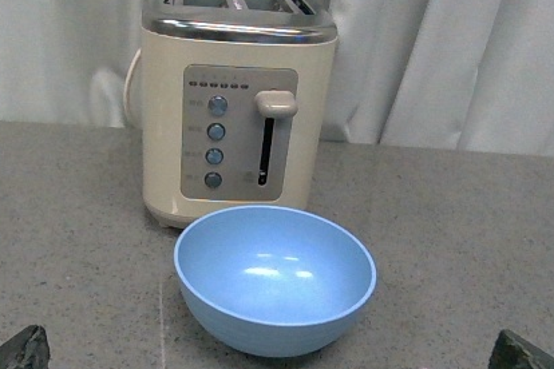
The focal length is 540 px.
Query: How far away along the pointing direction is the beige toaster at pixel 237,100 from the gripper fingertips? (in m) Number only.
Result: 0.332
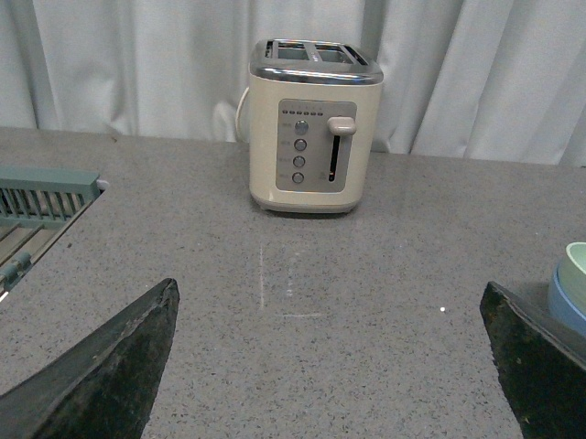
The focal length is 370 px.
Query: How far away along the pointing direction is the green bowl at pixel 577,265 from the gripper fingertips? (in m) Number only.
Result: 0.171
